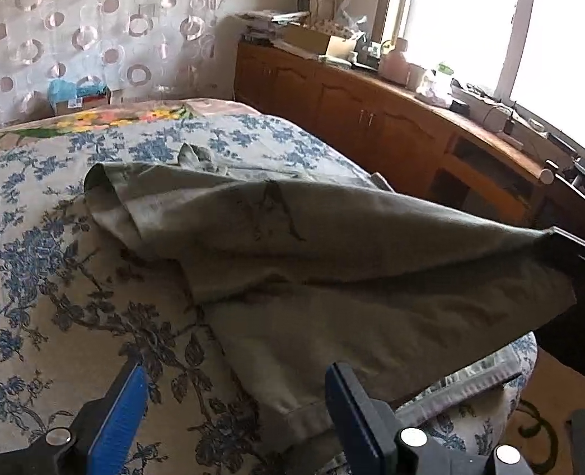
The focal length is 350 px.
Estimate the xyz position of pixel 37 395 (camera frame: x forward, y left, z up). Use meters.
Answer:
(0.117, 0.117, -0.071)

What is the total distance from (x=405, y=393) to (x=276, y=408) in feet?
0.199

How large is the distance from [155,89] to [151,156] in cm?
175.0

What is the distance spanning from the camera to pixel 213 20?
171.8 centimetres

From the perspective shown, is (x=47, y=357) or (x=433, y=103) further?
(x=433, y=103)

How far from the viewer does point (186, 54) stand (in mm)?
1750

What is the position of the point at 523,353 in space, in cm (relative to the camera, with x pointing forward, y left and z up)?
(22.1, -18.9, -8.2)

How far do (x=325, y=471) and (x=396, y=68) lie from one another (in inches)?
68.95

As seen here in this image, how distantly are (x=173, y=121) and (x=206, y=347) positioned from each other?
1.114ft

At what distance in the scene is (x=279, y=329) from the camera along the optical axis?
0.170 meters

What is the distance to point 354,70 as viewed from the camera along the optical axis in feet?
4.992

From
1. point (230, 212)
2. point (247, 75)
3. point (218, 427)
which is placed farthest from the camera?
point (247, 75)

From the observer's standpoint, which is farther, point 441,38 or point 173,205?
point 441,38

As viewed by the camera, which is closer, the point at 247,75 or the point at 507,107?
the point at 507,107

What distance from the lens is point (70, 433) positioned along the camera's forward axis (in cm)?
5.9

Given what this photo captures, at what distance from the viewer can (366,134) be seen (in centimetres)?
145.4

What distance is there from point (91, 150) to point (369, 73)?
159.4cm

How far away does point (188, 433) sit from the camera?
0.128 m

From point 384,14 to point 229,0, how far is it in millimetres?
874

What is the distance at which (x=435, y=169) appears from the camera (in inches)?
48.90

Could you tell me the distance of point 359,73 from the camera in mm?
1517

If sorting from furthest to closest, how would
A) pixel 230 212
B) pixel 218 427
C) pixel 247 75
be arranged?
pixel 247 75 → pixel 230 212 → pixel 218 427

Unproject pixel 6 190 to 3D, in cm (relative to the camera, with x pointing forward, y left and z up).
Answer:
(23.6, 25.5, 5.4)
